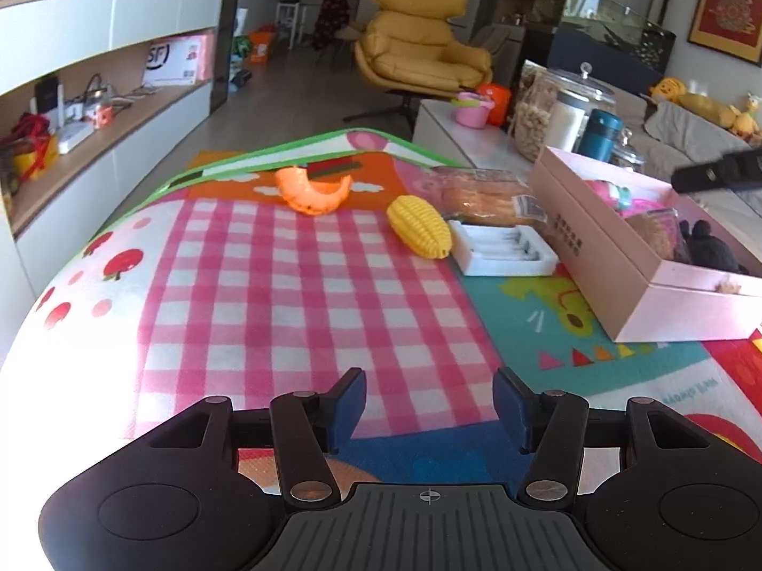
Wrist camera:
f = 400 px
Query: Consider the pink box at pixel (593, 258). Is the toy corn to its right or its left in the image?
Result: Left.
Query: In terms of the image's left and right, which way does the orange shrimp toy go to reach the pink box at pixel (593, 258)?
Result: Right.
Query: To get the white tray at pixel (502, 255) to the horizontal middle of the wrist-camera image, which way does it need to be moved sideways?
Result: Left.
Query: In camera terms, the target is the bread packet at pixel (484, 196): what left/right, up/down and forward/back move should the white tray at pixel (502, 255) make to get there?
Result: 1.1 centimetres to the left; 4.8 centimetres up; 2.0 centimetres forward.
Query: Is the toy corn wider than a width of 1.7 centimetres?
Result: Yes.
